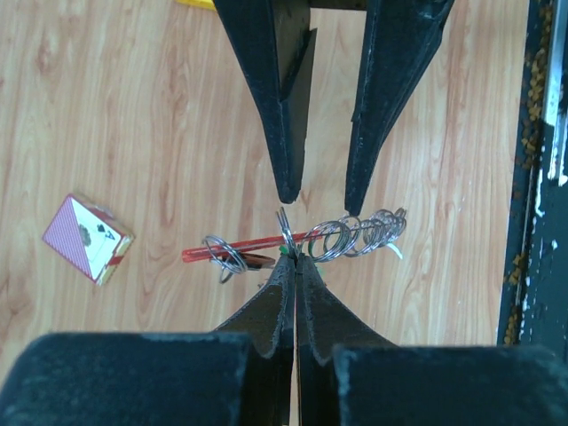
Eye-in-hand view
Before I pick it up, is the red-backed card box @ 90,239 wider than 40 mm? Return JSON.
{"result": true}
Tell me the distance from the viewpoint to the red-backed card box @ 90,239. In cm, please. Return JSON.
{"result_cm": 43.1}
